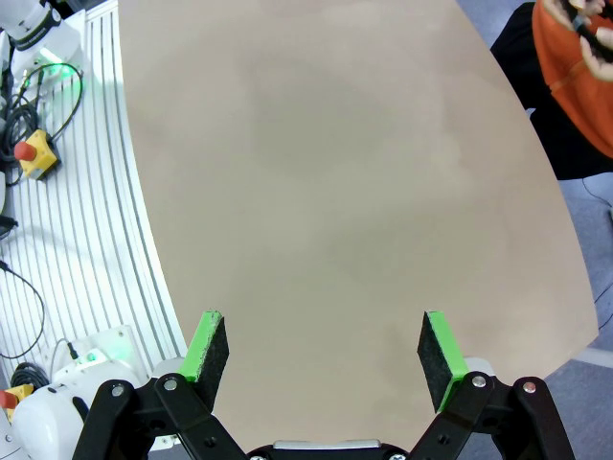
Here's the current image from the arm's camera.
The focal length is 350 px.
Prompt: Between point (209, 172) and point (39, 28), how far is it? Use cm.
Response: Approx. 59.6cm

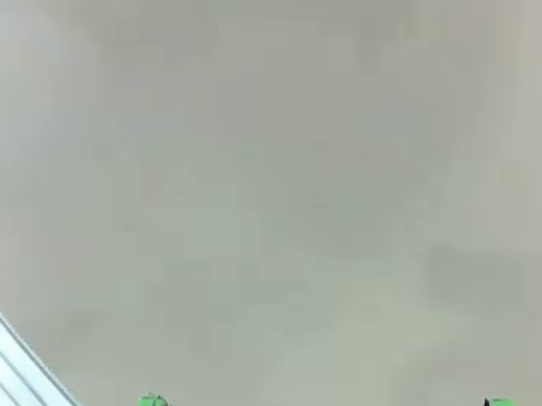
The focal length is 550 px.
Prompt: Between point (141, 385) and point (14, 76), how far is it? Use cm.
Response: Approx. 24.0cm

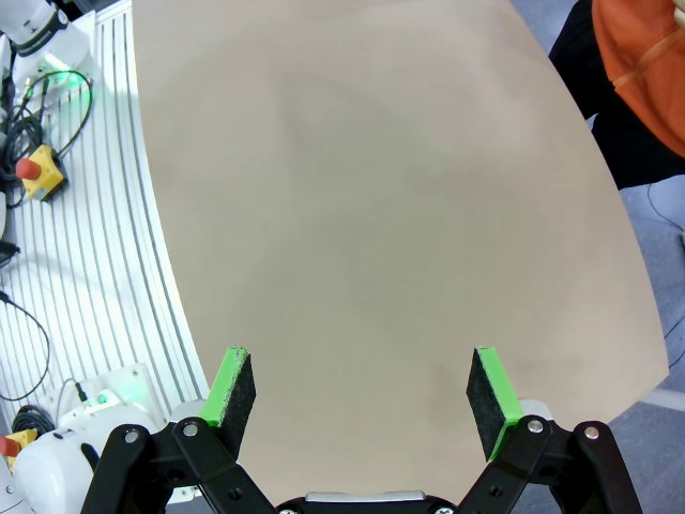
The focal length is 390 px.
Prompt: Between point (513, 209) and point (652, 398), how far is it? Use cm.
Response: Approx. 155.2cm

